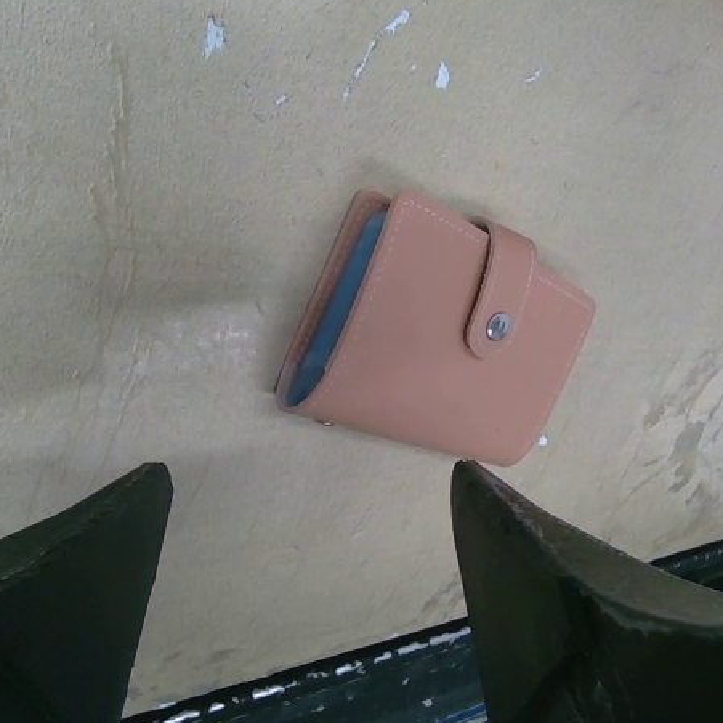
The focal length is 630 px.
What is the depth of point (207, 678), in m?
0.24
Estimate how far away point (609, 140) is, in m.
0.23
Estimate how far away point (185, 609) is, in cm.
21.9
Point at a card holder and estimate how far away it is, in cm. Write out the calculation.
Position in the image: (440, 339)
Opposite edges: (398, 440), (486, 221)
Apparent span = √((486 − 398)² + (440 − 221)²) = 236 px
Actual span ≈ 7.7 cm
Depth = focal length × actual span / apparent span = 630 × 7.7 / 236 = 20.6 cm
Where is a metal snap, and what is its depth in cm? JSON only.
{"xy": [500, 323], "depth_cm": 20.2}
